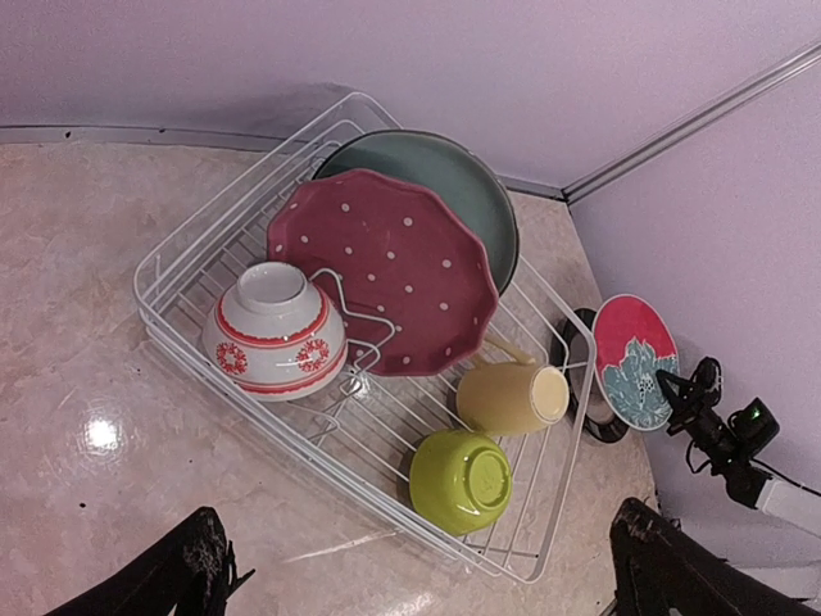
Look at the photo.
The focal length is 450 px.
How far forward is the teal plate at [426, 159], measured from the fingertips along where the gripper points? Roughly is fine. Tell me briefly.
12 inches forward.
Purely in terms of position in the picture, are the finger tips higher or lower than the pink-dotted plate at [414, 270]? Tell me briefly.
In the picture, the finger tips appear lower than the pink-dotted plate at [414, 270].
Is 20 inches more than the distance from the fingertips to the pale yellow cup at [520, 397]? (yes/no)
yes
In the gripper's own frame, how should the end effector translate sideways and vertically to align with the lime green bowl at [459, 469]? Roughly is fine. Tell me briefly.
You'd move 2 inches to the right and 8 inches down.
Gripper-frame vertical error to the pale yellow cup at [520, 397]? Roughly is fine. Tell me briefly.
The gripper should go 7 inches down.
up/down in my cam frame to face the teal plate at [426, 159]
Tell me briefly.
Up, in its own frame.
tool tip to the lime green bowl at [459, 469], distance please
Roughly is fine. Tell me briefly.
Close to 12 inches.
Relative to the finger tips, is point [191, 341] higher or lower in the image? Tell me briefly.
In the image, point [191, 341] appears higher than the finger tips.
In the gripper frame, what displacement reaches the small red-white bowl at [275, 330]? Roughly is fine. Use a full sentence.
Move 3 inches to the left, 2 inches down and 7 inches forward.
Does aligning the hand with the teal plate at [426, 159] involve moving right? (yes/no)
yes
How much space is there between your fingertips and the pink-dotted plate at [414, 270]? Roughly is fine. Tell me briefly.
The pink-dotted plate at [414, 270] is 11 inches away.
